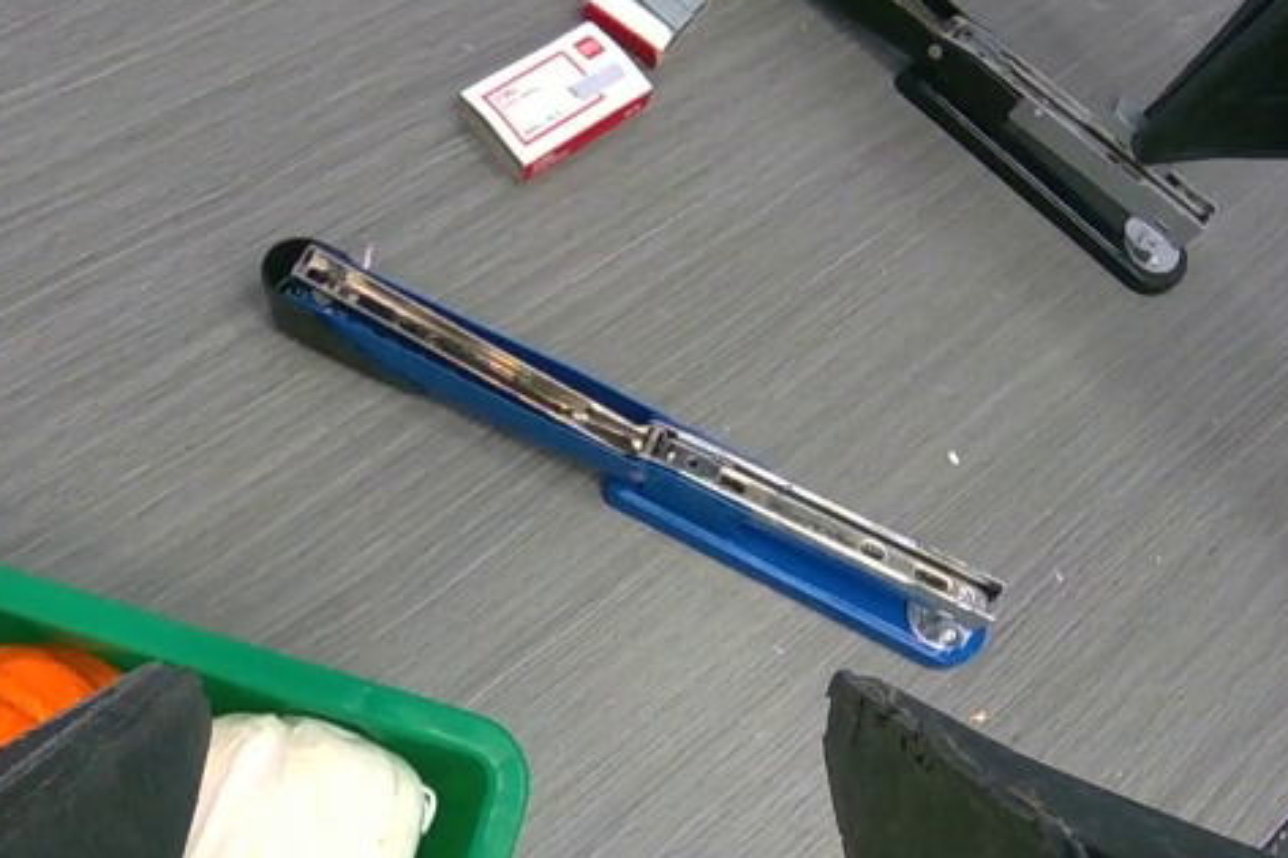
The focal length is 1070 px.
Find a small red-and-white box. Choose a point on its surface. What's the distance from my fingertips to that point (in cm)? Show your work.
Where the fingertips would meet: at (512, 692), depth ~ 14.9 cm
Small red-and-white box: at (573, 91), depth ~ 41.4 cm
Forward = object depth - fingertip depth = 41.4 - 14.9 = 26.5 cm
Right of the fingertips ~ 1.8 cm
Down from the fingertips ~ -20.1 cm
Straight-line distance = sqrt(forward**2 + right**2 + down**2) = sqrt(26.5**2 + 1.8**2 + (-20.1)**2) = 33.3 cm
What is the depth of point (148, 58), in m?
0.392
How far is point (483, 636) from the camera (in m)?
0.361
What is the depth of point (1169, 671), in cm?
41.8
